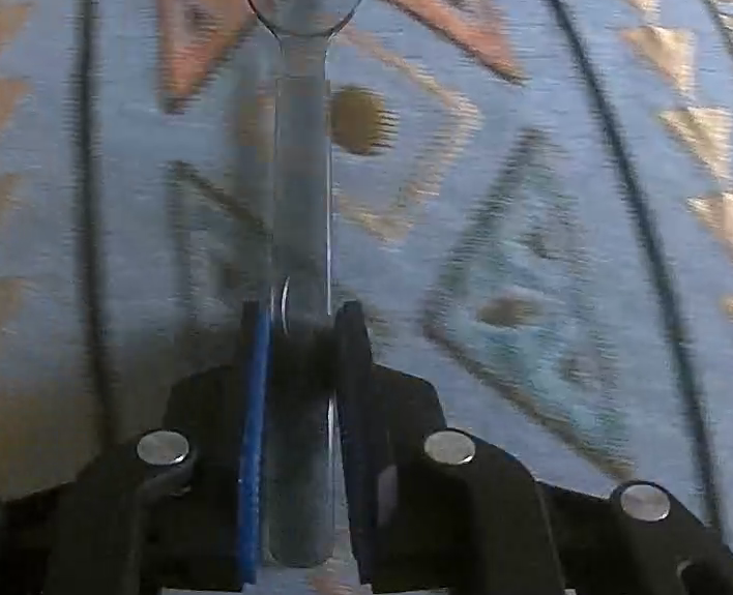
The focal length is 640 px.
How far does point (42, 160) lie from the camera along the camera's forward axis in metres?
0.137

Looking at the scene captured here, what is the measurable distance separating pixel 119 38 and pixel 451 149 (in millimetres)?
91

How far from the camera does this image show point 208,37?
0.150m

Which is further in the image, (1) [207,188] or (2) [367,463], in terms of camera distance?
(1) [207,188]

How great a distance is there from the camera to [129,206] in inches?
5.39

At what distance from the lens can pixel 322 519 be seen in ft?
0.406

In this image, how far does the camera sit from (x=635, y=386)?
14.0cm

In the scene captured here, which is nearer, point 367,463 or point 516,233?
point 367,463

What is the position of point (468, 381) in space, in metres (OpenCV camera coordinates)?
(0.022, 0.018, 0.136)

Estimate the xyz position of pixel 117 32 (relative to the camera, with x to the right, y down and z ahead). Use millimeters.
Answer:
(-65, -68, 147)

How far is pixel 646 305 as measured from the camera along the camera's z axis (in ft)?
0.474

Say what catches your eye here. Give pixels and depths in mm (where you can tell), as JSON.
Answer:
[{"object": "patterned blue cloth", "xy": [670, 143], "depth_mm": 156}, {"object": "clear plastic spoon", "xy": [302, 122]}]

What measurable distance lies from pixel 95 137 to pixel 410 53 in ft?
0.270

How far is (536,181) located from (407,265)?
39mm

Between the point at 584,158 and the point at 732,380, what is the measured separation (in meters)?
0.069

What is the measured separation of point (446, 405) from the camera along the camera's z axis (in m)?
0.134

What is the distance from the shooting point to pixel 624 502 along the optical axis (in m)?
0.075

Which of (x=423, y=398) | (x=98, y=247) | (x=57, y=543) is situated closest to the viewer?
(x=57, y=543)
